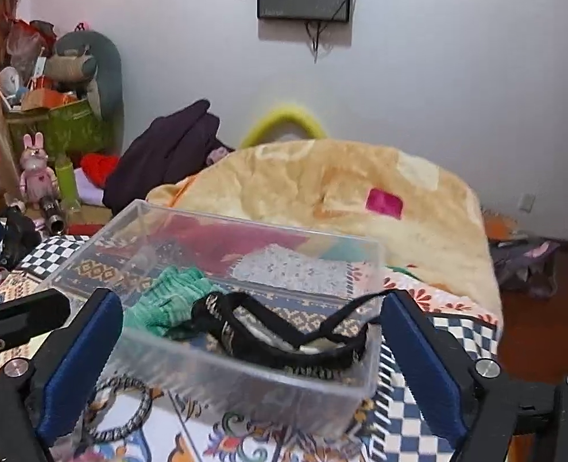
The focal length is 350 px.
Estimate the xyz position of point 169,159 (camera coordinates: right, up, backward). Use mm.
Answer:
(-305, 189, -900)

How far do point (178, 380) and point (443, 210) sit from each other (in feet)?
2.336

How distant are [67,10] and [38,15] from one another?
267mm

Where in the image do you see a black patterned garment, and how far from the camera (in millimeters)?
(289, 338), 223 millimeters

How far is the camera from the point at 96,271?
295 millimetres

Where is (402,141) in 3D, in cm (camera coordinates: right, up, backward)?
(54.9, 39.6, -152.6)

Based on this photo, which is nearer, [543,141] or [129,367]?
[129,367]

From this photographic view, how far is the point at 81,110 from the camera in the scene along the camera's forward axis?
1.444m

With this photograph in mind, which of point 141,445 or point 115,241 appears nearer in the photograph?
point 141,445

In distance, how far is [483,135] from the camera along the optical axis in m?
1.418

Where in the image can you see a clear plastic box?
(259, 381)

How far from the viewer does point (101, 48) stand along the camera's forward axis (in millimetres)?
1447

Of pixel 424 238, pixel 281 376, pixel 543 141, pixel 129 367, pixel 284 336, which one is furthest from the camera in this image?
pixel 543 141

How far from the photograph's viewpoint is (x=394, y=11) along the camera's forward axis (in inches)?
48.75

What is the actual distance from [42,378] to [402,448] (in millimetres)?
245

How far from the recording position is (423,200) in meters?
0.780

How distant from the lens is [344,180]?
811 mm

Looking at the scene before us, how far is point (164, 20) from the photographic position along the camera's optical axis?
56.16 inches

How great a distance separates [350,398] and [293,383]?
3.5cm
